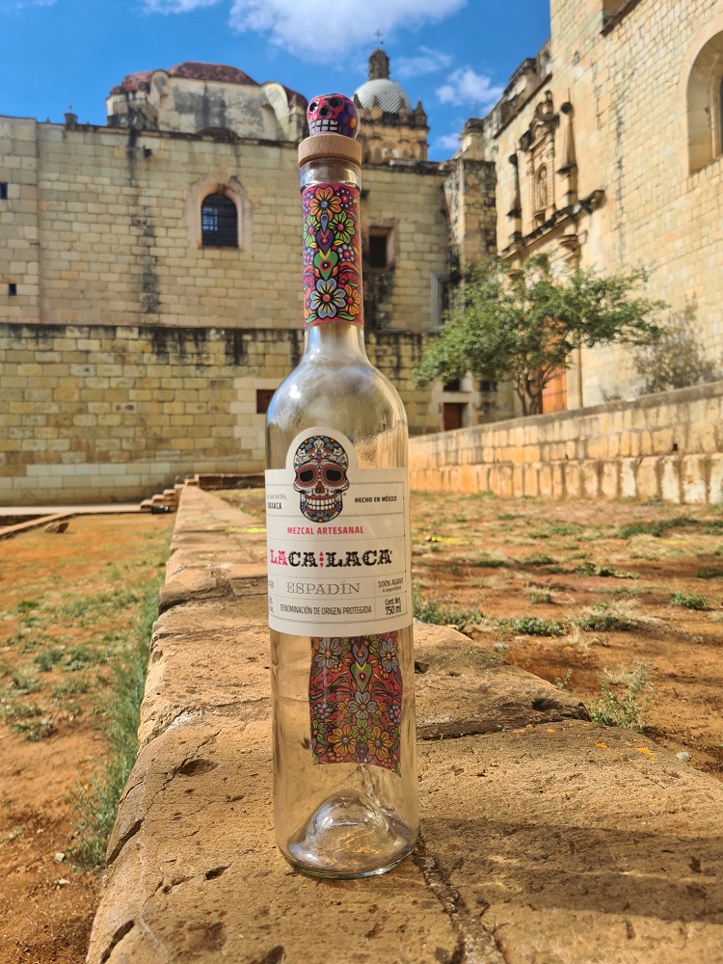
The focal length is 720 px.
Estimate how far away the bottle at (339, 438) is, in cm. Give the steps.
Edge pixels: (324, 95), (349, 876)
Real size: about 39.0 cm
Size in pixels = sqrt((349 - 324)^2 + (876 - 95)^2) = 781 px
Distance from the camera = focal length * real size / size in pixels = 720 * 39.0 / 781 = 36.0 cm
